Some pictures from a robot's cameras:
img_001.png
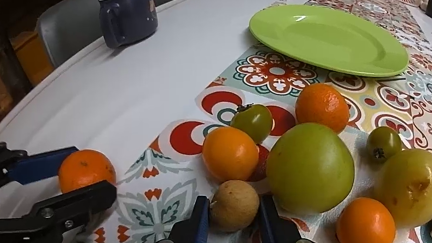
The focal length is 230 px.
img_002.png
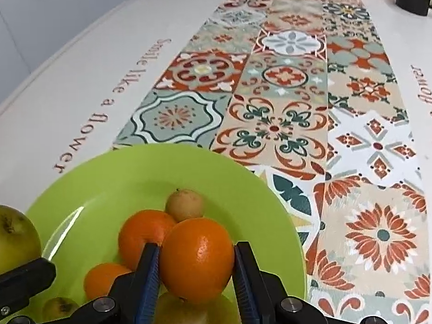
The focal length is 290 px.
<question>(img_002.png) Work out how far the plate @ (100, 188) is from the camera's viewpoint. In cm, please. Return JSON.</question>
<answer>{"answer_cm": 22.2}</answer>
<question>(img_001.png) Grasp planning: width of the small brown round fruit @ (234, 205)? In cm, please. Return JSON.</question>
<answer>{"answer_cm": 2.4}</answer>
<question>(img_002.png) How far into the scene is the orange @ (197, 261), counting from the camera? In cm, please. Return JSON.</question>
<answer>{"answer_cm": 10.2}</answer>
